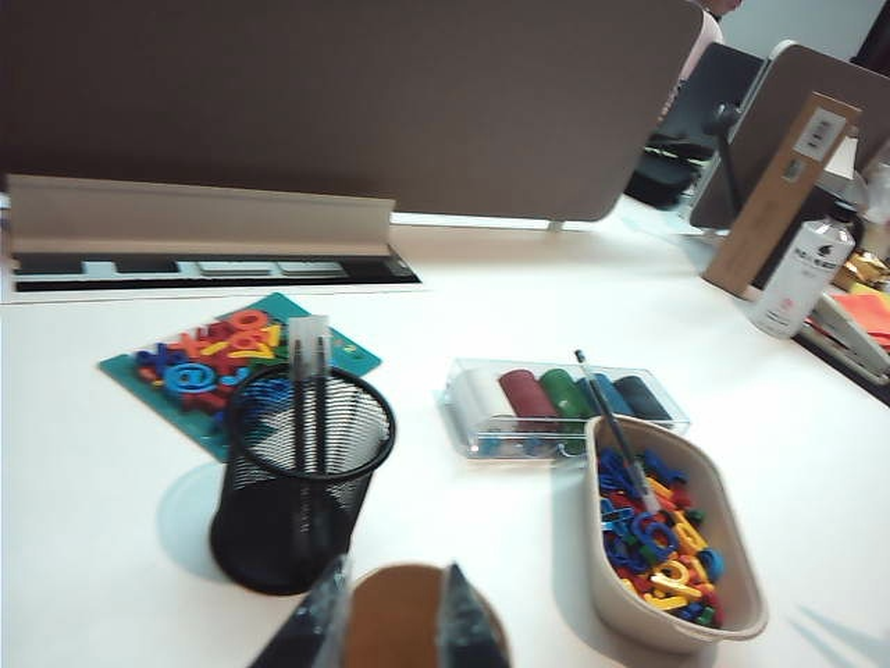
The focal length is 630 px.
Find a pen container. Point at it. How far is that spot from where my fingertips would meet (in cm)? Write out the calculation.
Where the fingertips would meet: at (395, 588), depth ≈ 9.5 cm
Pen container: at (310, 441), depth ≈ 36.2 cm
Forward = object depth − fingertip depth = 36.2 − 9.5 = 26.7 cm
Right of the fingertips ≈ -7.5 cm
Down from the fingertips ≈ 2.3 cm
Straight-line distance = √(forward² + right² + down²) = √(26.7² + (-7.5)² + 2.3²) = 27.8 cm
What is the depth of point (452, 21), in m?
0.667
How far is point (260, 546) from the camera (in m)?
0.352
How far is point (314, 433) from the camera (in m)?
0.358
